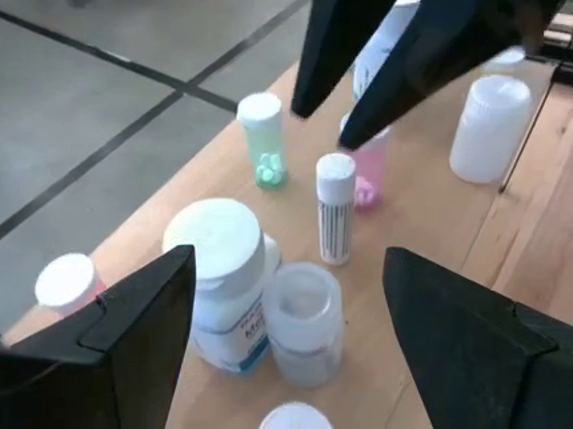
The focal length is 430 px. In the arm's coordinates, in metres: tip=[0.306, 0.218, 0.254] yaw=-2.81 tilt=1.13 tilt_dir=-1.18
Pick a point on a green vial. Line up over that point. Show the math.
Green vial: at (263, 139)
Where the gripper would land: (317, 419)
Offset right in the image ≈ -0.018 m
Offset up in the image ≈ 0.148 m
Image right, in the arm's axes = (cos(yaw), sin(yaw)) = (cos(-2.81), sin(-2.81)) = (-0.946, -0.326)
Image up, in the arm's axes = (-sin(yaw), cos(yaw)) = (0.326, -0.946)
Move = offset right × image right + offset up × image up = -0.018 × (-0.946, -0.326) + 0.148 × (0.326, -0.946) = (0.065, -0.134) m
Goal = tip + move = (0.306, 0.218) + (0.065, -0.134) = (0.371, 0.084) m
Length of the move = √(0.065² + (-0.134)²) = 0.149 m
Lined up before moving (within 0.02 m)? 0.149 ≥ 0.02, so no
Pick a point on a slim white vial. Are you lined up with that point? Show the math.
Slim white vial: at (335, 207)
Where the gripper would land: (317, 419)
Offset right in the image ≈ 0.018 m
Offset up in the image ≈ 0.078 m
Image right, in the arm's axes = (cos(yaw), sin(yaw)) = (cos(-2.81), sin(-2.81)) = (-0.946, -0.326)
Image up, in the arm's axes = (-sin(yaw), cos(yaw)) = (0.326, -0.946)
Move = offset right × image right + offset up × image up = 0.018 × (-0.946, -0.326) + 0.078 × (0.326, -0.946) = (0.008, -0.080) m
Goal = tip + move = (0.306, 0.218) + (0.008, -0.080) = (0.314, 0.138) m
Length of the move = √(0.008² + (-0.080)²) = 0.080 m
Lined up (within 0.02 m)? 0.080 ≥ 0.02, so no
